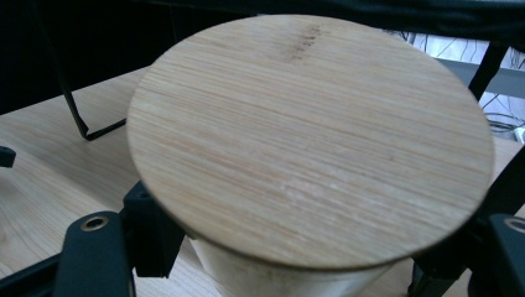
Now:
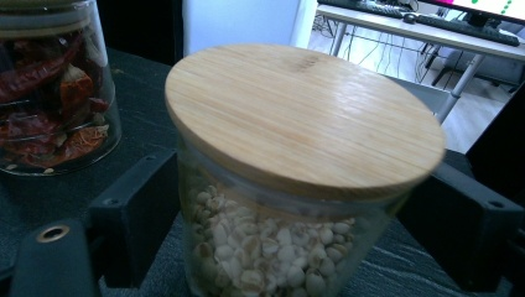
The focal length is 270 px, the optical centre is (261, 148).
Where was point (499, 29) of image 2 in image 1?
out of view
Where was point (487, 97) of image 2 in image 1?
out of view
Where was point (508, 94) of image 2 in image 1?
out of view
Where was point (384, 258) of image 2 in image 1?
out of view
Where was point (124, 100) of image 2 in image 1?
out of view
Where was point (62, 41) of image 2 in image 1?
out of view
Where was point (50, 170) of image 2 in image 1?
out of view
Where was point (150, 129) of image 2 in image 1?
out of view
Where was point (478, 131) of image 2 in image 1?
out of view
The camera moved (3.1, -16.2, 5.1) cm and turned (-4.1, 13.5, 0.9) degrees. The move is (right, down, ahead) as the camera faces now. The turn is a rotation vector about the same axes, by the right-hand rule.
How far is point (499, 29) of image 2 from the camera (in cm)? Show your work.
Match in image 1: out of view, so can't triangulate
Depth by eye ≈ 135.0 cm
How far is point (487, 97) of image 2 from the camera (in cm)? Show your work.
Match in image 1: out of view, so can't triangulate
Depth by eye ≈ 271.2 cm
